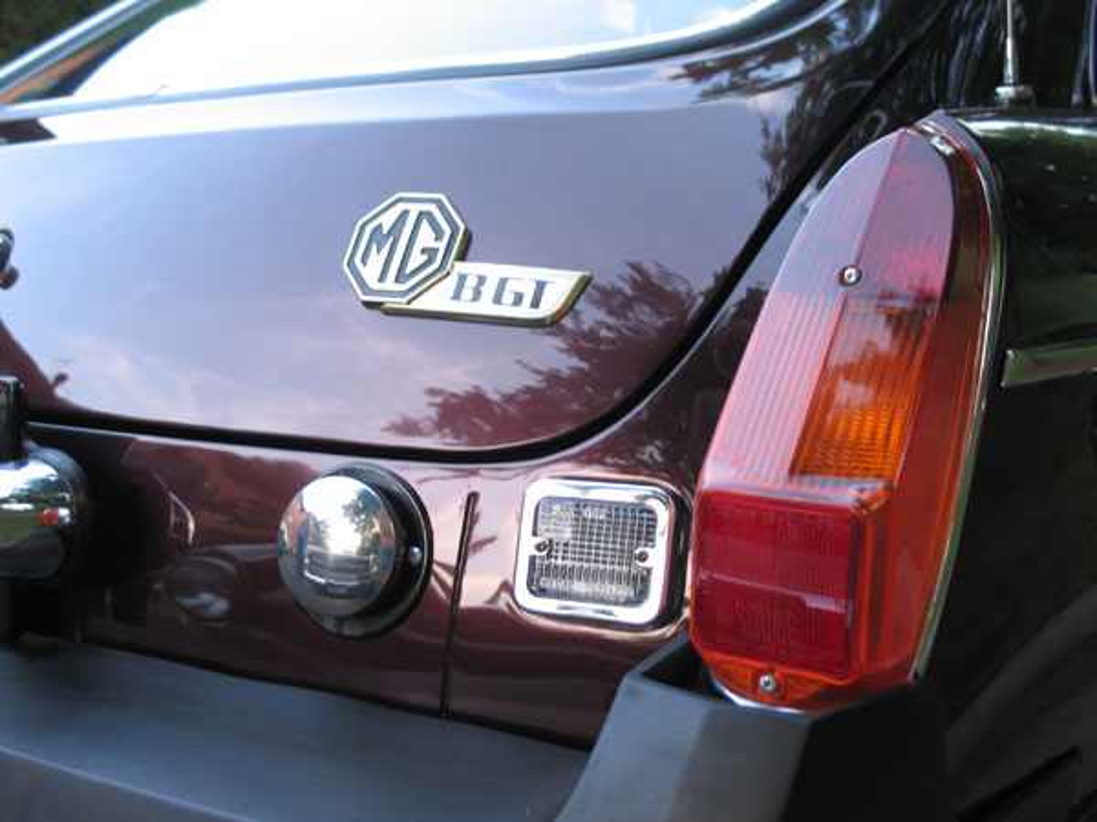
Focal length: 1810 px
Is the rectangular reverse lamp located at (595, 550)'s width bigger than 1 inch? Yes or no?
Yes
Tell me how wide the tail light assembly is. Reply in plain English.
I'd estimate 3.9 inches.
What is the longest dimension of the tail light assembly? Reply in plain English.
About 9.7 inches.
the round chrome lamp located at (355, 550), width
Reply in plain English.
I'd say 3.3 inches.
